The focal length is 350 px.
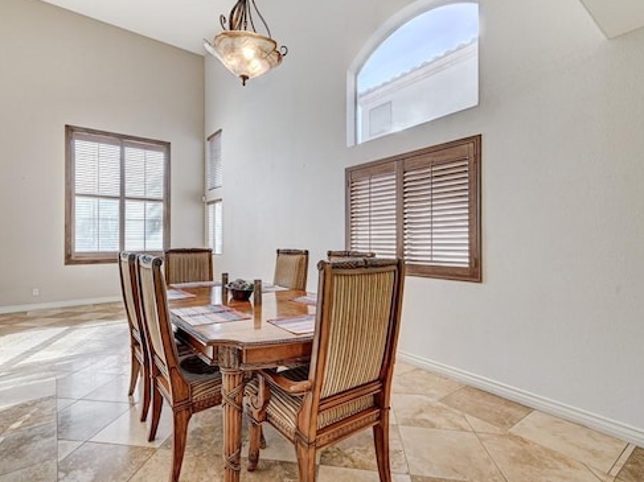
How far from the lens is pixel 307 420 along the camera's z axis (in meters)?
1.39

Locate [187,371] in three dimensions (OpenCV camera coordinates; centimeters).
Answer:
(-75, 73, 190)

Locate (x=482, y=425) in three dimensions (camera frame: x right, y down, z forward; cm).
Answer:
(100, 117, 230)

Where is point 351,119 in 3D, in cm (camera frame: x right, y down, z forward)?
(31, -135, 396)

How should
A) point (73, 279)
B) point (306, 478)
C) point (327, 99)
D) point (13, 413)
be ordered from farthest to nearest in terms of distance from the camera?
point (73, 279), point (327, 99), point (13, 413), point (306, 478)

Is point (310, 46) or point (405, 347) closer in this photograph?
point (405, 347)

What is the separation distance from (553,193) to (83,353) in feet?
14.4

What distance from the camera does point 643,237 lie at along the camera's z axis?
2.14 m

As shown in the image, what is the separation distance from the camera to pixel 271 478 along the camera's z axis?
1730mm

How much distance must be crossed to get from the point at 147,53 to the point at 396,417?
7.45m

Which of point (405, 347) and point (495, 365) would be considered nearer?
point (495, 365)

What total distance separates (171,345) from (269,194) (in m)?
3.77

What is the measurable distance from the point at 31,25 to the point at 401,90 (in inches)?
238

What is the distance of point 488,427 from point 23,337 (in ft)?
16.0

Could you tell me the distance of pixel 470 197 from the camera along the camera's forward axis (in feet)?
9.52

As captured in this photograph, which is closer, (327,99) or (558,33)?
(558,33)

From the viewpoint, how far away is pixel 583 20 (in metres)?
2.35

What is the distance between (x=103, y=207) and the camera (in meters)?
6.21

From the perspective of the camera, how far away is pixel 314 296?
266cm

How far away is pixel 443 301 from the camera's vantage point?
3106 millimetres

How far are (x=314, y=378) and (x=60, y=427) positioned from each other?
190cm

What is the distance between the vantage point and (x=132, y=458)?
1.84 m

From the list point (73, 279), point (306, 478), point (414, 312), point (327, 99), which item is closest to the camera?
point (306, 478)
